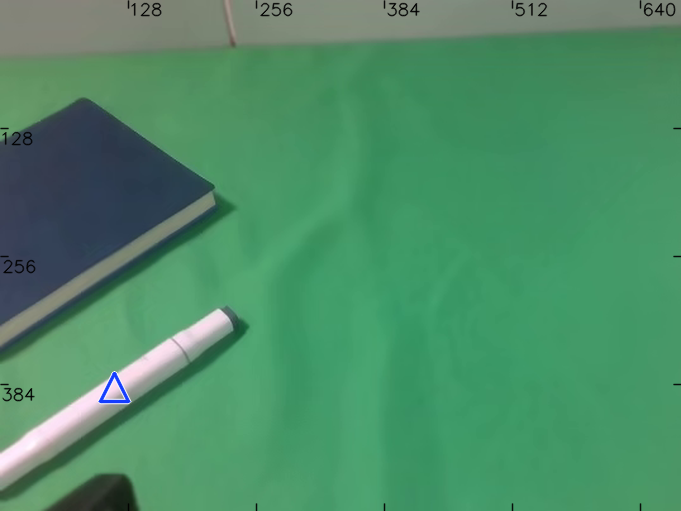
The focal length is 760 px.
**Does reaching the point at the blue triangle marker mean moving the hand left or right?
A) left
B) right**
A

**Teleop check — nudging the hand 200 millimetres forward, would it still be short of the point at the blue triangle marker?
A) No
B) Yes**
B

